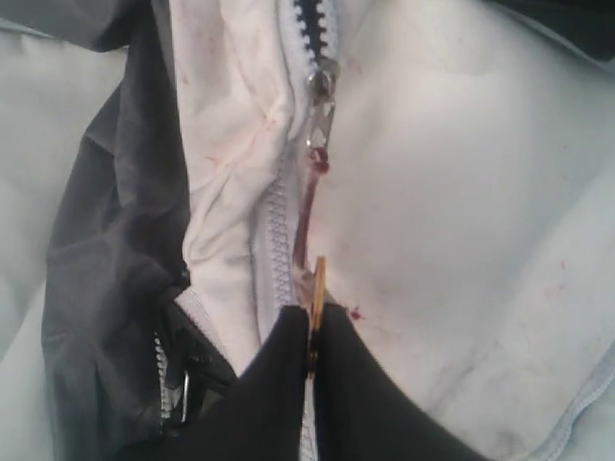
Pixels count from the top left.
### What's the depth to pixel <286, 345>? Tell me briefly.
The estimated depth of pixel <286, 345> from the camera is 9.3 cm.

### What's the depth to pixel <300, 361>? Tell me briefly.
The estimated depth of pixel <300, 361> from the camera is 9.0 cm.

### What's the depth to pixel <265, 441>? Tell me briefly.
The estimated depth of pixel <265, 441> from the camera is 6.3 cm.

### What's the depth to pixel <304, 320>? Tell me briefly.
The estimated depth of pixel <304, 320> from the camera is 10.5 cm.

